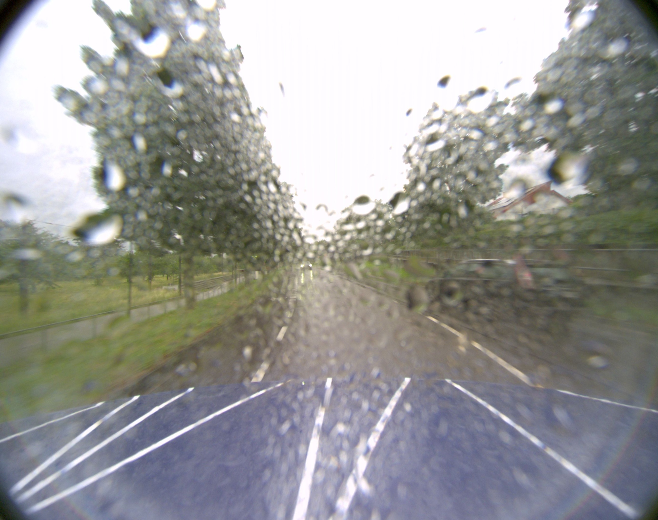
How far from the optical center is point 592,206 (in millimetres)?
13140

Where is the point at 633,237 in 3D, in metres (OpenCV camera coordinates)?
(9.90, -0.83, 7.55)

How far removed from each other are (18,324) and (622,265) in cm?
2413

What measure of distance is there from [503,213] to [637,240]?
1243 inches

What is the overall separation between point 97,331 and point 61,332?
1.46 m

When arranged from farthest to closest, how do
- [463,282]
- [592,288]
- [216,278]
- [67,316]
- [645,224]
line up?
[216,278], [67,316], [645,224], [463,282], [592,288]

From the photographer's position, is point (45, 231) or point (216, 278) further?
point (216, 278)

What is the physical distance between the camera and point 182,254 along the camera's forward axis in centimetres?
677

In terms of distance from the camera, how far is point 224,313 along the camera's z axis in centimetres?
660

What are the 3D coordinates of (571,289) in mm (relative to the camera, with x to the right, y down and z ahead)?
(4167, 465, 3989)

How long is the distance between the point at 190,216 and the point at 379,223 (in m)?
47.4

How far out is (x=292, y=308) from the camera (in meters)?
8.36

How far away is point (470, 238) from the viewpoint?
15432mm

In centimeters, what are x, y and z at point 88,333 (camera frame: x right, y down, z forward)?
(-1134, 333, 1082)

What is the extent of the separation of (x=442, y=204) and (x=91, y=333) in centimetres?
2161

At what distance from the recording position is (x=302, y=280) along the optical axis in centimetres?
1868

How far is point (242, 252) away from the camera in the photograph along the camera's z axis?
56.8ft

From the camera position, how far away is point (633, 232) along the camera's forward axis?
7.34 metres

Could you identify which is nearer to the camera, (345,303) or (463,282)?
(463,282)

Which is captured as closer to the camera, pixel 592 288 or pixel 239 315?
pixel 592 288

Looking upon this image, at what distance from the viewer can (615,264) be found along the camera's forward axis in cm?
750

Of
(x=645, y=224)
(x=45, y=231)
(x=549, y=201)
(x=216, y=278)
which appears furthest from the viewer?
(x=216, y=278)

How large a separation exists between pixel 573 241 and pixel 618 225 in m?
1.48
